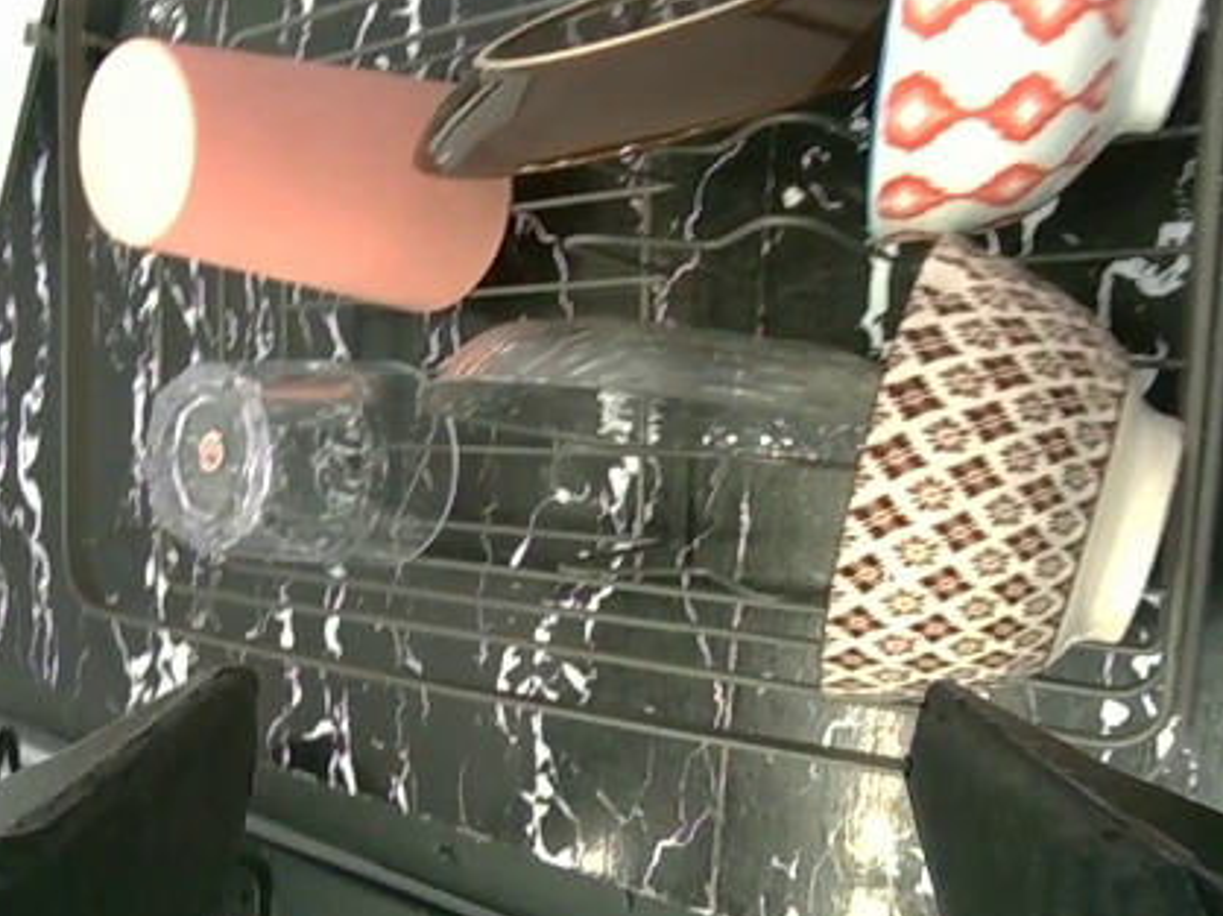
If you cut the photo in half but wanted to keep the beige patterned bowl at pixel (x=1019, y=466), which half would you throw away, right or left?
Left

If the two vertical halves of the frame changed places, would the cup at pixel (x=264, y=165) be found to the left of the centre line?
No

